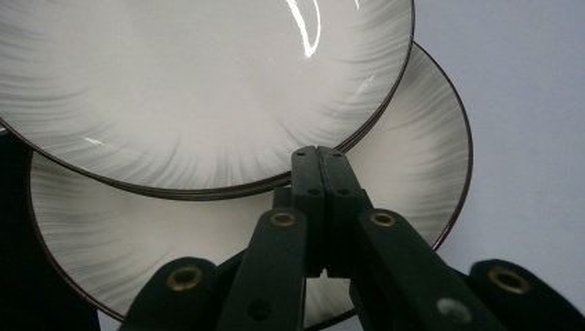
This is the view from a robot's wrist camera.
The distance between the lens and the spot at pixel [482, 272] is 2 in.
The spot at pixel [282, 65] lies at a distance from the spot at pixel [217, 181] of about 3 in.
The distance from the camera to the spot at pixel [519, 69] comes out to 8 in.
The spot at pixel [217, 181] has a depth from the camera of 6 in.
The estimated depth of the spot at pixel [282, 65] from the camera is 7 in.
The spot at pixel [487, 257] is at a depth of 5 in.
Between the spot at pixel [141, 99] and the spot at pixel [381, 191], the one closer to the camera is the spot at pixel [381, 191].
